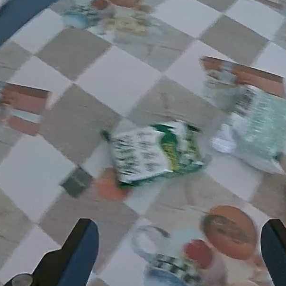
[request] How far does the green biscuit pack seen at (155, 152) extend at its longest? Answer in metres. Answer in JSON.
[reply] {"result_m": 0.070}
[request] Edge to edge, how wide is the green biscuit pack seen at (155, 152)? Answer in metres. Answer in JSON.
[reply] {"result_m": 0.044}
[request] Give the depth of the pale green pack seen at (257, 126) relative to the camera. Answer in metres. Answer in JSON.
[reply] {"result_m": 0.242}
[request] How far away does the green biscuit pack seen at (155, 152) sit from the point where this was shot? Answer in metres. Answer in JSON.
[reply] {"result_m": 0.227}
